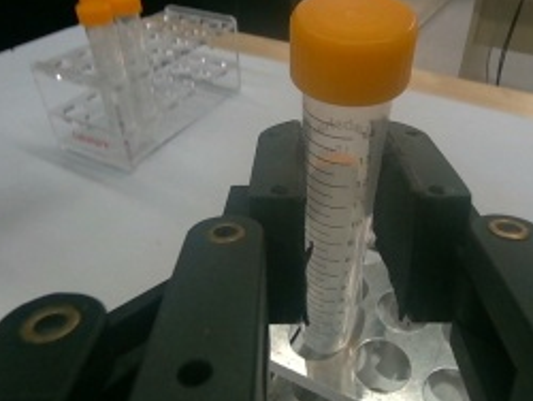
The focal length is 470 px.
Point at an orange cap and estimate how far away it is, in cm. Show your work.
Location: (352, 22)
Endpoints: (291, 47), (412, 47)
Size in the image = 412 - 291 = 121 px
True size ≈ 1.7 cm
Depth = focal length × true size / size in the image = 470 × 1.7 / 121 = 6.6 cm
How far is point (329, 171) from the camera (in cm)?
8.1
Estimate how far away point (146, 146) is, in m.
0.361
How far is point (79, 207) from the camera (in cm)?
31.8
